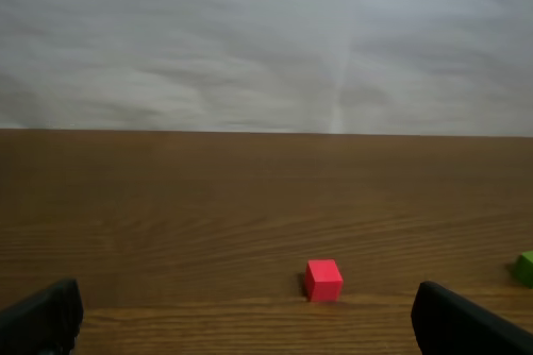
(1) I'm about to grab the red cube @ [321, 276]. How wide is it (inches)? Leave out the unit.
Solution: 1.3
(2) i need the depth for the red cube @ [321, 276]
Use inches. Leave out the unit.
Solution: 12.1
